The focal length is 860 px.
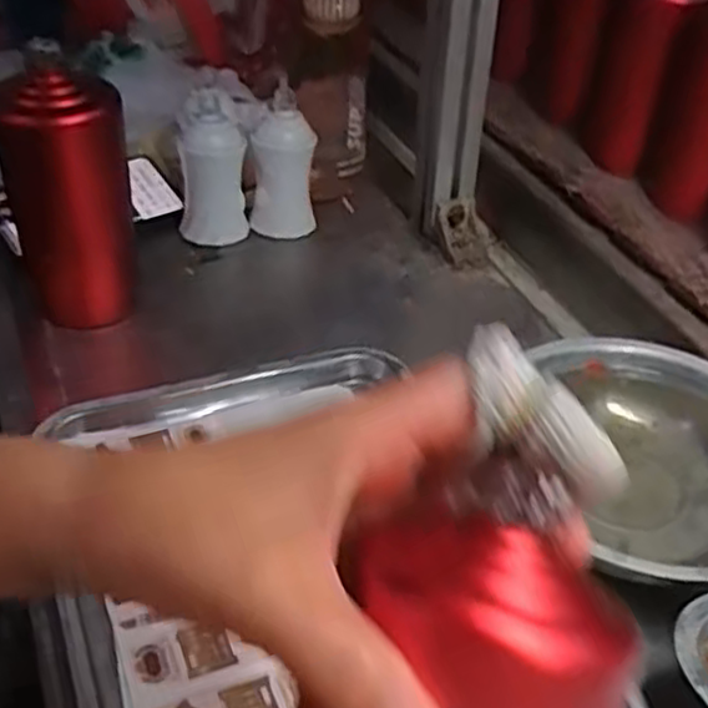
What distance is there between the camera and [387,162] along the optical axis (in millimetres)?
850

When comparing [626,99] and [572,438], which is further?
[626,99]

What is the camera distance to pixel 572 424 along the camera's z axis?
23.7 cm

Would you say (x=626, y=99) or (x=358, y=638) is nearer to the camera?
(x=358, y=638)

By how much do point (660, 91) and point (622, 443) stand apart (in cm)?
42.9

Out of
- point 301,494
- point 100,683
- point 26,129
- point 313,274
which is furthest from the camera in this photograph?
point 313,274

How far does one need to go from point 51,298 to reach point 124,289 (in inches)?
2.66

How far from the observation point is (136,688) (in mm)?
426

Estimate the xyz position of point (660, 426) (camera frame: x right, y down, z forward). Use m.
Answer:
(0.207, 0.050, 0.578)

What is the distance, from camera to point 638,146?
887 mm

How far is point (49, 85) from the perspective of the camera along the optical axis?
0.58 metres

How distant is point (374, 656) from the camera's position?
0.20 metres

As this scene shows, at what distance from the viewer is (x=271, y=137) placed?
2.490ft

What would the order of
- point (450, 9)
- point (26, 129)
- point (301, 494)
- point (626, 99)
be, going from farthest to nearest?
point (626, 99) → point (450, 9) → point (26, 129) → point (301, 494)

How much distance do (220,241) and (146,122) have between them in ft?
0.50

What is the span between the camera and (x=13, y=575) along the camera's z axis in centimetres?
26.3

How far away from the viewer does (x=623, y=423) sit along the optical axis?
585 mm

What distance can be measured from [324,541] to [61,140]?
1.411ft

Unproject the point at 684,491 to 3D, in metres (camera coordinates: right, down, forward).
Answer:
(0.214, 0.089, 0.549)

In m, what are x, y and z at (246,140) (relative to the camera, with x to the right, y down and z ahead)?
(-0.095, -0.187, 0.771)

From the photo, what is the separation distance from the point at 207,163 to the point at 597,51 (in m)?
0.45

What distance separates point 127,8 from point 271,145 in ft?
0.74

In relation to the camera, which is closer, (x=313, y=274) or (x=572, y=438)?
(x=572, y=438)
